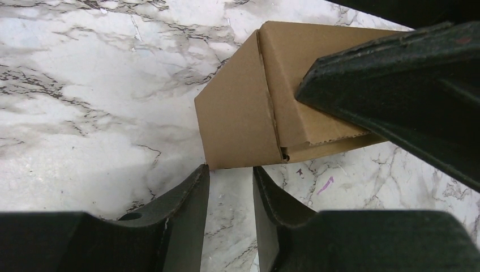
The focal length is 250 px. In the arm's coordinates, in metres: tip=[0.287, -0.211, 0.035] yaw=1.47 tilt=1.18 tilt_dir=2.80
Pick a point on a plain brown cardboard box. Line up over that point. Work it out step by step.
Plain brown cardboard box: at (262, 130)
Going straight down, the gripper lands at: (230, 169)
Error right in the image ≈ -0.011 m (measured parallel to the ground, though from here the point appears right of the landing spot)
Error up in the image ≈ 0.011 m
Image right, in the arm's axes = (cos(yaw), sin(yaw)) = (cos(1.47), sin(1.47)) = (0.101, 0.995)
Image up, in the arm's axes = (-sin(yaw), cos(yaw)) = (-0.995, 0.101)
Move = error right * image right + error up * image up = -0.011 * (0.101, 0.995) + 0.011 * (-0.995, 0.101) = (-0.012, -0.010) m
New position = tip + move = (0.287, -0.211) + (-0.012, -0.010) = (0.275, -0.221) m
Distance to move = sqrt((-0.012)^2 + (-0.010)^2) = 0.016 m
Lined up to begin with (within 0.02 m)? 0.016 < 0.02, so yes
